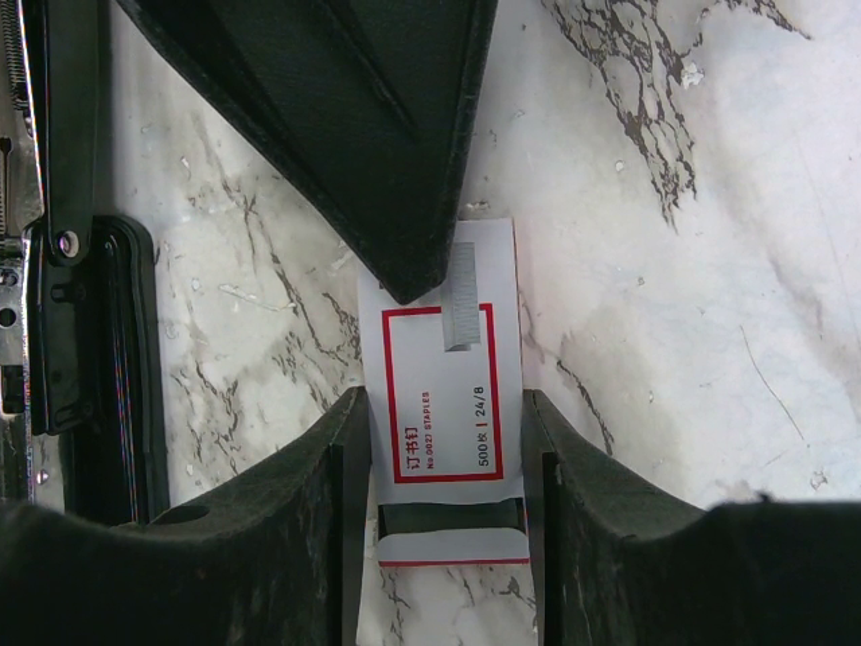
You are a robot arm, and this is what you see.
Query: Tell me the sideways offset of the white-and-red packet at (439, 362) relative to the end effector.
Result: left 0.3 cm
